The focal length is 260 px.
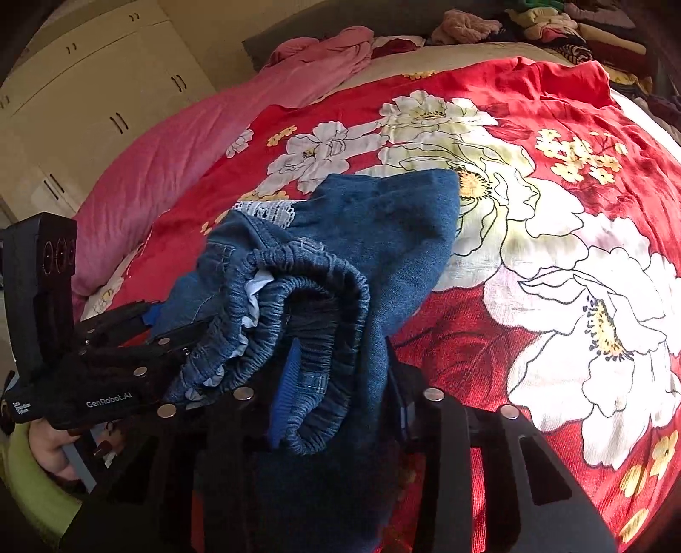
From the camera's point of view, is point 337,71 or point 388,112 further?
point 337,71

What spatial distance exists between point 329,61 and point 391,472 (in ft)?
3.89

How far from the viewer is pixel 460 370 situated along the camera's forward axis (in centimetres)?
9.6

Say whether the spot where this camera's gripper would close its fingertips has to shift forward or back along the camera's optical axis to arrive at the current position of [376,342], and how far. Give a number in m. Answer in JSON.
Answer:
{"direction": "back", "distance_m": 0.025}

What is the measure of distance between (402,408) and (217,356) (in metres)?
0.08

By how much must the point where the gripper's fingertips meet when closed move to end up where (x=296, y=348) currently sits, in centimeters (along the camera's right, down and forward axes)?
(-1.9, -0.8, -2.3)

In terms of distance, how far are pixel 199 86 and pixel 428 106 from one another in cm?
286.7

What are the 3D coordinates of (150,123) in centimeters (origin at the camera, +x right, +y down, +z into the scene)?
(-167.2, -139.1, 155.5)

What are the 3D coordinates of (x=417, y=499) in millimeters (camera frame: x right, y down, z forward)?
(32, 88, 74)

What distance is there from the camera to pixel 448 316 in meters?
0.11

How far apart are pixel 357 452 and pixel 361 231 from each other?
0.373 feet

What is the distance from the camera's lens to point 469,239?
13.4 cm

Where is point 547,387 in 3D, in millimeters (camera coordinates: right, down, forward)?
(86, 44, 75)

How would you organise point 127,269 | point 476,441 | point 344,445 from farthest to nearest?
point 127,269, point 344,445, point 476,441

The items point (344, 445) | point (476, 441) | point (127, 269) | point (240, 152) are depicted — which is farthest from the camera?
point (240, 152)

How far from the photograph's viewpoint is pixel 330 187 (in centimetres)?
18.0

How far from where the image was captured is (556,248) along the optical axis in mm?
104

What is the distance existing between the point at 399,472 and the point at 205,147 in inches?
25.90

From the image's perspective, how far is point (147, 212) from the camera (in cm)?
46.6

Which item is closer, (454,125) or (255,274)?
(255,274)

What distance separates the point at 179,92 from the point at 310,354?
113.93 inches

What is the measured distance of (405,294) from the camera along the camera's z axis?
115 millimetres

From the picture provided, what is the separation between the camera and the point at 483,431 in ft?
0.20

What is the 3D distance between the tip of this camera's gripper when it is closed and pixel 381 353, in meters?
0.03

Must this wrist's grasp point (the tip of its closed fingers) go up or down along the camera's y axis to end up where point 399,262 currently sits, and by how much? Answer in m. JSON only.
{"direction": "up", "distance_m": 0.045}

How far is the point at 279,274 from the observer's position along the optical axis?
113 mm
